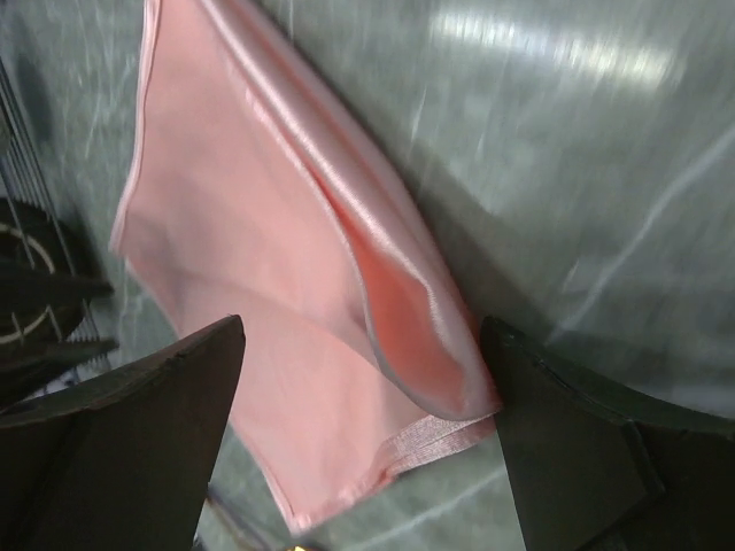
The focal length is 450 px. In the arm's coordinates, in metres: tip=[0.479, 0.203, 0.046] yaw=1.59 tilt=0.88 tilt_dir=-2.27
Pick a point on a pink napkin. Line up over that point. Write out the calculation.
Pink napkin: pixel (264, 212)
Where the gripper would land: (369, 324)
Offset right in the picture: about -0.088 m
Offset up in the picture: about 0.023 m
Picture right, in the arm's axes = (cos(yaw), sin(yaw)) = (cos(1.59), sin(1.59)) = (-0.019, 1.000)
Picture up, in the arm's axes = (-sin(yaw), cos(yaw)) = (-1.000, -0.019)
Move = offset right * picture right + offset up * picture up = -0.088 * (-0.019, 1.000) + 0.023 * (-1.000, -0.019) = (-0.021, -0.088) m
New position = tip + move = (0.479, 0.203) + (-0.021, -0.088) = (0.458, 0.115) m
Length of the move = sqrt((-0.021)^2 + (-0.088)^2) = 0.090 m
Lined up before moving (within 0.02 m)? 0.090 >= 0.02, so no
